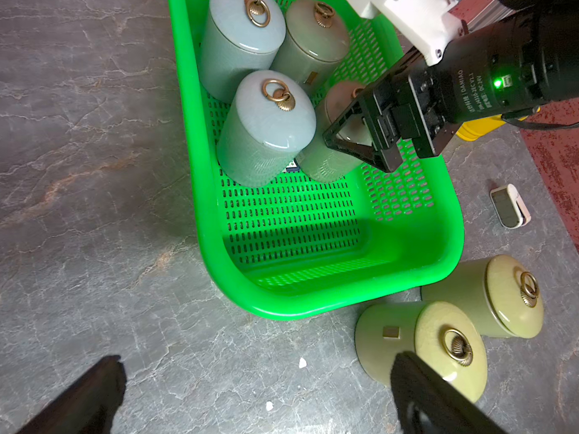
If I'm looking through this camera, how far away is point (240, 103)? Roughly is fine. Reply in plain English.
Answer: Estimated at 24 centimetres.
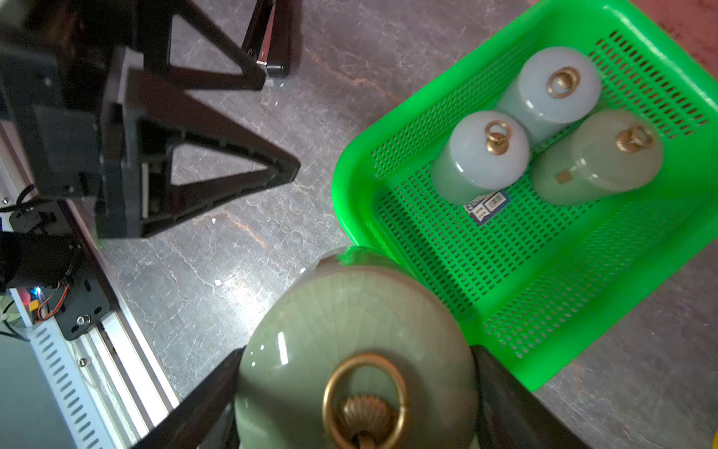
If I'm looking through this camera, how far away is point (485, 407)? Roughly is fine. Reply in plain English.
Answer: Estimated at 7 centimetres.
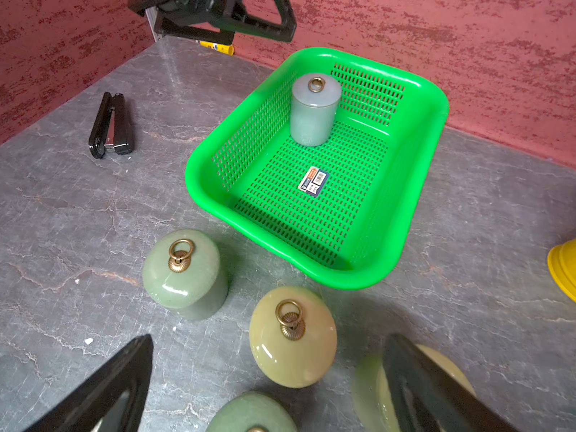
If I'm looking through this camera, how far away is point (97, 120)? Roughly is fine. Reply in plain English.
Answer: Estimated at 41 centimetres.
